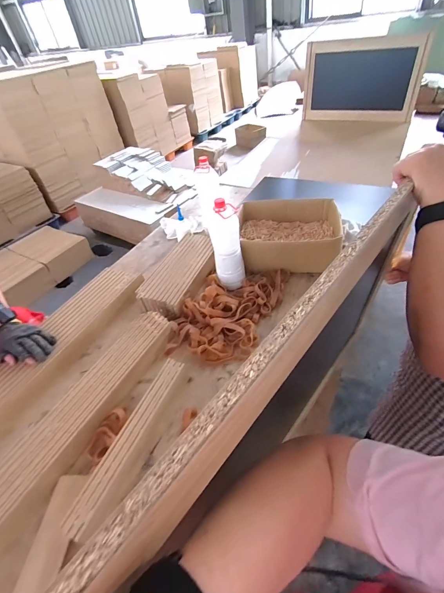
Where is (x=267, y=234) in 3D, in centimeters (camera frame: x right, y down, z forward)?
(16.8, -23.3, 102.5)

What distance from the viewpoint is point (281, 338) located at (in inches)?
8.73

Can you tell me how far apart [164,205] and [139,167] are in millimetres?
526

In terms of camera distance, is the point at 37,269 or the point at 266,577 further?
the point at 37,269

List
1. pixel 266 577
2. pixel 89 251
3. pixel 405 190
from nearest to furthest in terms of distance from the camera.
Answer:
pixel 266 577 → pixel 405 190 → pixel 89 251

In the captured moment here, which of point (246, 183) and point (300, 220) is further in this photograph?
point (246, 183)

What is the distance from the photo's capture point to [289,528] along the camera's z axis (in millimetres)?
229

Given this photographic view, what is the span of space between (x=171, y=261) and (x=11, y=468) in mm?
653

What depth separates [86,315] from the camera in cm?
85.4

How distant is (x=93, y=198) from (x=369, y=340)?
2.303 meters

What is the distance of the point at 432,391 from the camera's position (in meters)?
0.590

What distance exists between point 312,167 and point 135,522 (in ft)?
6.263

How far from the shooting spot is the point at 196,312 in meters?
0.854

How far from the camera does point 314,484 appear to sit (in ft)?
0.838

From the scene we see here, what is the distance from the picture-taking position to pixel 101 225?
2.500 meters

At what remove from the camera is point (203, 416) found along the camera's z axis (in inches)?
7.42

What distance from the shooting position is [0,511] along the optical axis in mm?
559

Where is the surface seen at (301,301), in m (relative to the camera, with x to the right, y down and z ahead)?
(0.070, 0.003, 0.245)

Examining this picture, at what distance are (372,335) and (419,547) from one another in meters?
1.340

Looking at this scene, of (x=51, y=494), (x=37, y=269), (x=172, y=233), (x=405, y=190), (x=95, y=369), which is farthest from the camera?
(x=37, y=269)

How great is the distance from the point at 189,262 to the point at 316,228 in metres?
0.466

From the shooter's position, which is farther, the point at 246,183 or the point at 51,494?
the point at 246,183

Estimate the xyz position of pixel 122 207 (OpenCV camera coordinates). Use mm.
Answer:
(-798, -732, 2314)
